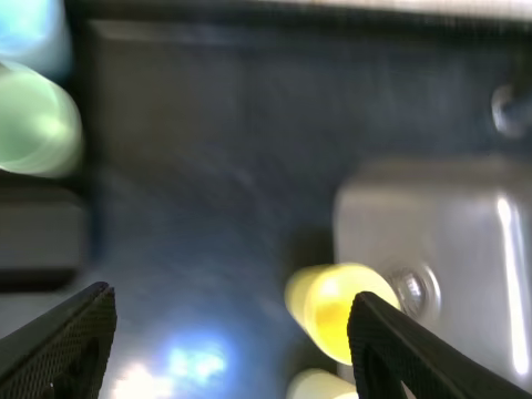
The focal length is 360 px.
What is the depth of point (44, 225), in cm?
33.1
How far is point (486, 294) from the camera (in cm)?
40.7
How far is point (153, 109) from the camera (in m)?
0.368
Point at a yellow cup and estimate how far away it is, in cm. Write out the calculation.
Pixel: (323, 289)
Edge pixels: (309, 334), (368, 267)
Apparent span = √((368 - 309)² + (334 - 267)²) = 89 px
True span ≈ 7.6 cm
Distance from the camera = focal length × true span / apparent span = 360 × 7.6 / 89 = 30.7 cm
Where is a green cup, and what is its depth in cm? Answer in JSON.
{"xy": [12, 116], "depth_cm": 27.1}
